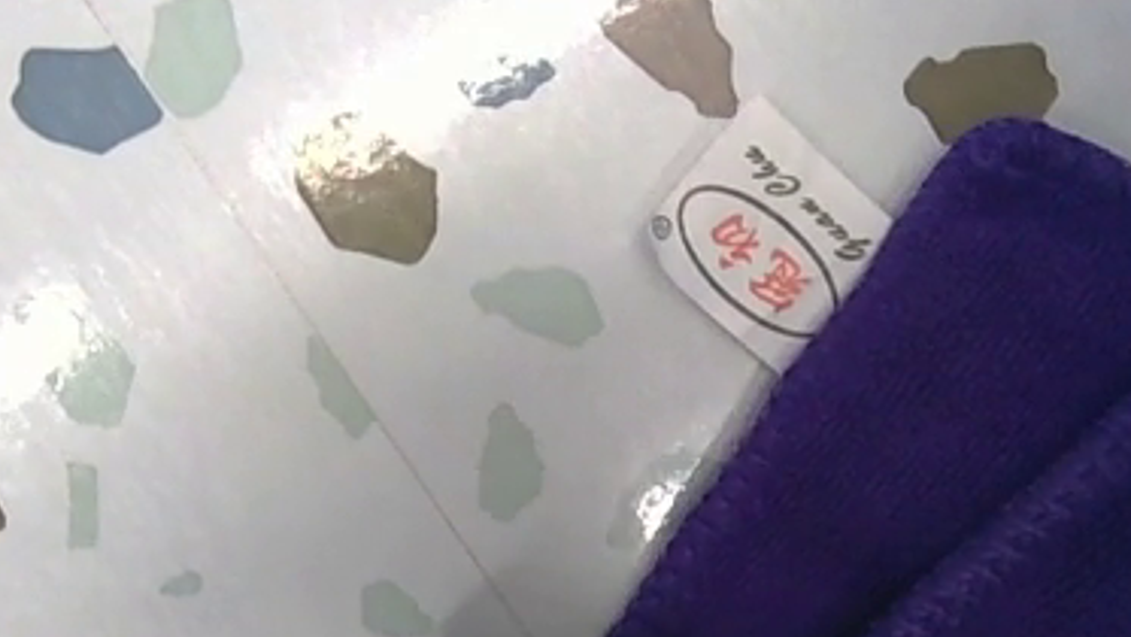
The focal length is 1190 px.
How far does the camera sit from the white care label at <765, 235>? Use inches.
5.8 in.

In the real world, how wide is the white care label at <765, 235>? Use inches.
1.0 in.

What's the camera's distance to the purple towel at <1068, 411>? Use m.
0.147 m.

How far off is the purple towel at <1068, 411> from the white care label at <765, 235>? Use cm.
4.4 cm.

